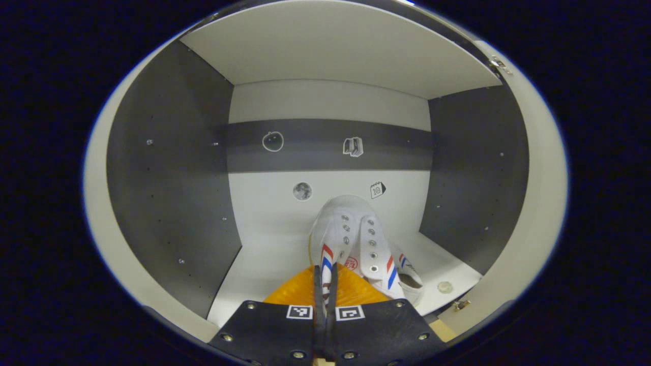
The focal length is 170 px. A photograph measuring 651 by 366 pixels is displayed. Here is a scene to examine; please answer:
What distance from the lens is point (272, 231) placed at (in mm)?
363

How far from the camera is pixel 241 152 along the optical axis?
317mm

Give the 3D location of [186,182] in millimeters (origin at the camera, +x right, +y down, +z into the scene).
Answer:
(-210, -5, 180)

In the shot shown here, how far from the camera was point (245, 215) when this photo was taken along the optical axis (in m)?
0.35

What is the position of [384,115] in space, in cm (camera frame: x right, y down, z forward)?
(15.3, -20.2, 36.1)

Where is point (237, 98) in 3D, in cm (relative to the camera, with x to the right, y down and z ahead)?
(-20.4, -22.8, 28.7)

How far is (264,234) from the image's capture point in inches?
14.24

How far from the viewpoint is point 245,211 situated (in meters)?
0.34

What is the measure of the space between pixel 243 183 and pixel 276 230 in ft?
0.49

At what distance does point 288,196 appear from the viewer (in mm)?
353

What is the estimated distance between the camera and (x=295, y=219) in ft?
1.20

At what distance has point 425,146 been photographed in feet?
1.32

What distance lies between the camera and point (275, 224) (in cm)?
36.1

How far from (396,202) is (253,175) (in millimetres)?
371
